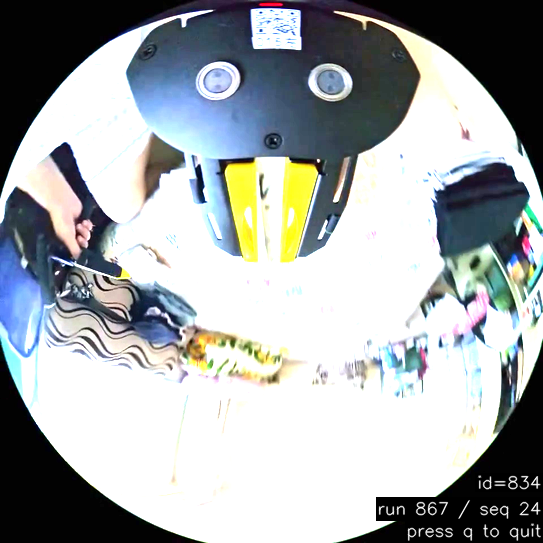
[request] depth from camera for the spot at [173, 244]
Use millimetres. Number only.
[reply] 599
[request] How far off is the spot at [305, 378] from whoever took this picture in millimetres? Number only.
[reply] 2067
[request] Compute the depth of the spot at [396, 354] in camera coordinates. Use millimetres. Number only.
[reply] 1506
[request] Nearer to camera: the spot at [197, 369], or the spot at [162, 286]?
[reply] spot at [162, 286]
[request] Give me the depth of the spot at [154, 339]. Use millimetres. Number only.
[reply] 909
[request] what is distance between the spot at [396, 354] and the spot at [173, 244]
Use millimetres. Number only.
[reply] 2635
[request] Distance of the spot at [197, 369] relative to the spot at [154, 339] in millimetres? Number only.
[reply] 625
